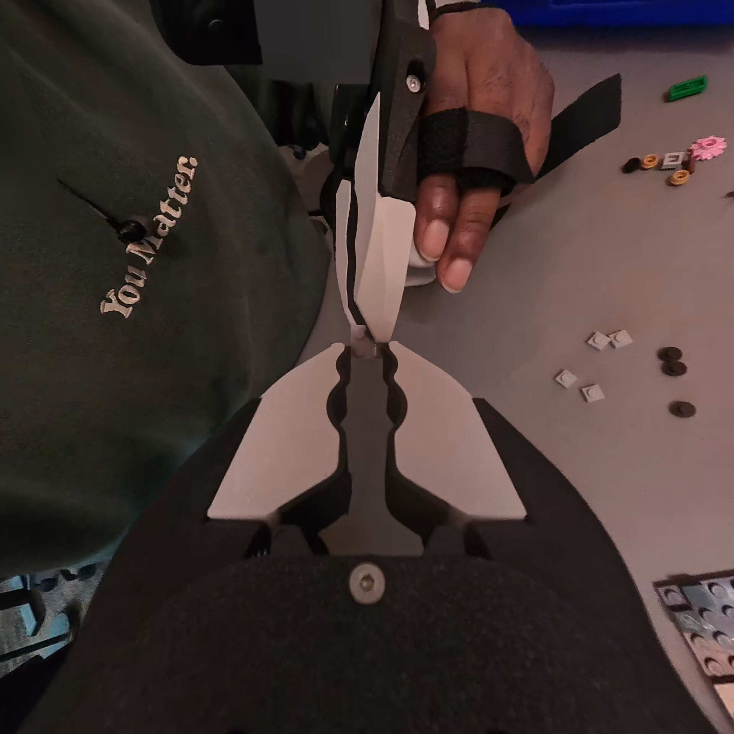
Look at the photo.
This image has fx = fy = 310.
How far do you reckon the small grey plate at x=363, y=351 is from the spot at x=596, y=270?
161 millimetres
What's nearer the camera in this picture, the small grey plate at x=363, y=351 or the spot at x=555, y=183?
The small grey plate at x=363, y=351
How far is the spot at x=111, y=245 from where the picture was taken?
195 millimetres
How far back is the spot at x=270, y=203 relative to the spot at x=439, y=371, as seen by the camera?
154 millimetres
